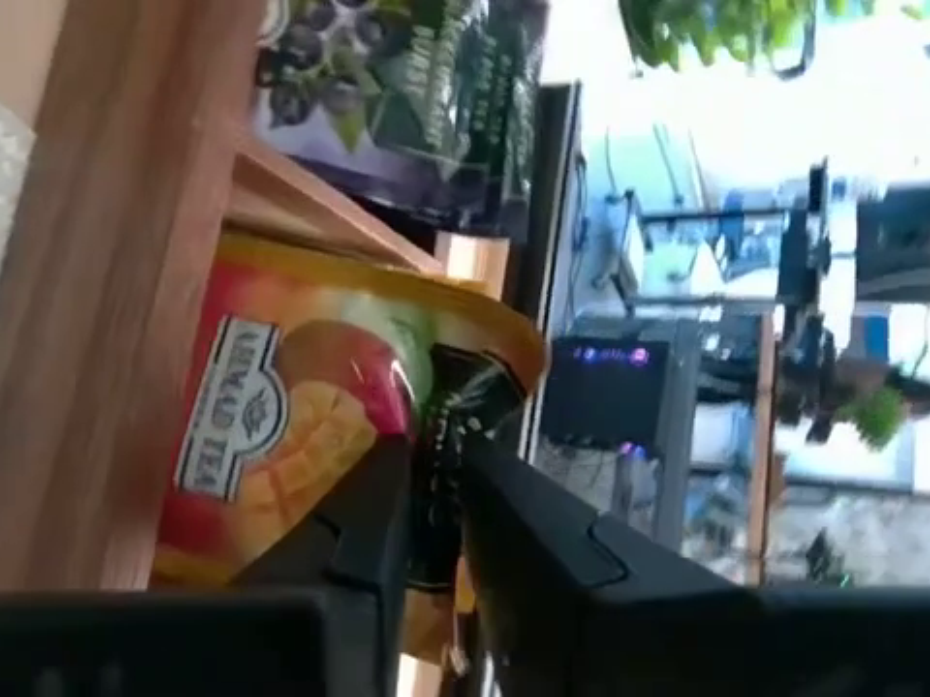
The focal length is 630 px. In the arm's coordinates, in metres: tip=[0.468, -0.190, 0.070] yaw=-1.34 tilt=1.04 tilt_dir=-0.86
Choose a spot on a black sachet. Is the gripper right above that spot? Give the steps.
Black sachet: pixel (402, 80)
Where the gripper would land: (180, 437)
Offset right in the picture ≈ 0.015 m
Offset up in the picture ≈ 0.079 m
Picture right, in the arm's axes = (cos(yaw), sin(yaw)) = (cos(-1.34), sin(-1.34)) = (0.229, -0.973)
Picture up, in the arm's axes = (-sin(yaw), cos(yaw)) = (0.973, 0.229)
Move = offset right × picture right + offset up × picture up = 0.015 × (0.229, -0.973) + 0.079 × (0.973, 0.229) = (0.080, 0.003) m
Goal = tip + move = (0.468, -0.190) + (0.080, 0.003) = (0.548, -0.187) m
Distance to move = √(0.080² + 0.003²) = 0.080 m
Lined up (within 0.02 m)? 0.080 ≥ 0.02, so no
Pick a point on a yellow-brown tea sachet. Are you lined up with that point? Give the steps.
Yellow-brown tea sachet: pixel (297, 415)
Where the gripper would land: (180, 437)
Offset right in the picture ≈ -0.015 m, ignoring height (the point only appears right of the landing spot because of the viewpoint)
Offset up in the picture ≈ 0.008 m
Picture right, in the arm's axes = (cos(yaw), sin(yaw)) = (cos(-1.34), sin(-1.34)) = (0.229, -0.973)
Picture up, in the arm's axes = (-sin(yaw), cos(yaw)) = (0.973, 0.229)
Move = offset right × picture right + offset up × picture up = -0.015 × (0.229, -0.973) + 0.008 × (0.973, 0.229) = (0.004, 0.016) m
Goal = tip + move = (0.468, -0.190) + (0.004, 0.016) = (0.472, -0.174) m
Distance to move = √(0.004² + 0.016²) = 0.016 m
Lined up (within 0.02 m)? 0.016 < 0.02, so yes
